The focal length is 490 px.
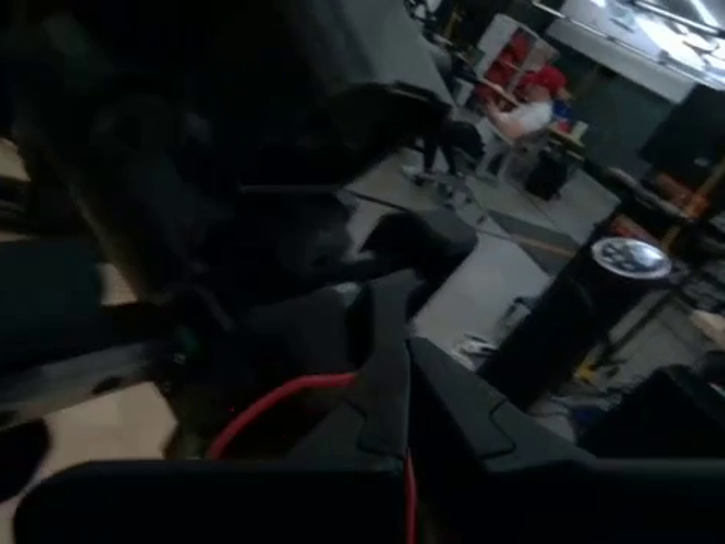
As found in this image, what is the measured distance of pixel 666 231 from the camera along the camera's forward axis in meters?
2.273

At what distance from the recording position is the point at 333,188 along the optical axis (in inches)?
6.14

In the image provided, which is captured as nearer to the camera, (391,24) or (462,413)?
(462,413)

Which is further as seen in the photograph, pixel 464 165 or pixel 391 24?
pixel 464 165

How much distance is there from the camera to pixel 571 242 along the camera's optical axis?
14.913 ft

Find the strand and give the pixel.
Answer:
[275,393]

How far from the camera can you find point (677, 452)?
1.716m

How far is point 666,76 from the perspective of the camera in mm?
4655

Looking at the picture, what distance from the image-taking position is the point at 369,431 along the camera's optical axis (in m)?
0.064

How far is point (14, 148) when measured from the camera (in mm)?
578

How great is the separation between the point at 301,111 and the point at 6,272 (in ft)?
0.230

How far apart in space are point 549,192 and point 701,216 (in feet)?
9.730

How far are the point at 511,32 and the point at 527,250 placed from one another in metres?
2.034

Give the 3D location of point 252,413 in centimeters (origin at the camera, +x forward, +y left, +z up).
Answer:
(11.8, 2.7, -3.4)

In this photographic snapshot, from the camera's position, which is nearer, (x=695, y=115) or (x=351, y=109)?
(x=351, y=109)

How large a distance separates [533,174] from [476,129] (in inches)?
63.30

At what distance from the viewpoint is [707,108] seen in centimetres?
222.6

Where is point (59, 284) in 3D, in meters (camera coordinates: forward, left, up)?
(0.085, 0.053, -0.002)
